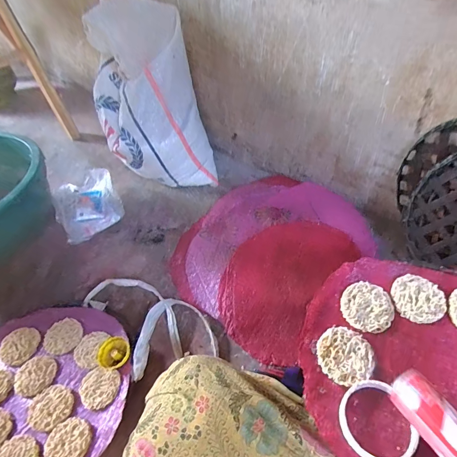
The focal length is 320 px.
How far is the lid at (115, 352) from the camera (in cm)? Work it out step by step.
Edges: (96, 353), (130, 353)
True span ≈ 6.9 cm
Span in pixels = 130 − 96 = 34 px
Depth = focal length × true span / span in pixels = 320 × 6.9 / 34 = 64.9 cm
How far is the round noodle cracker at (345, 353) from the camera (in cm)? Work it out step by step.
Edges: (345, 326), (345, 387)
True span ≈ 8.3 cm
Span in pixels = 387 − 326 = 61 px
Depth = focal length × true span / span in pixels = 320 × 8.3 / 61 = 43.5 cm
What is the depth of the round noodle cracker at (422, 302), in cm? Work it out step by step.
Edges: (392, 299), (446, 299)
True span ≈ 8.3 cm
Span in pixels = 446 − 392 = 54 px
Depth = focal length × true span / span in pixels = 320 × 8.3 / 54 = 49.2 cm
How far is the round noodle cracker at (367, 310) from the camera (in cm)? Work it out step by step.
Edges: (340, 308), (394, 308)
True span ≈ 8.3 cm
Span in pixels = 394 − 340 = 54 px
Depth = focal length × true span / span in pixels = 320 × 8.3 / 54 = 49.2 cm
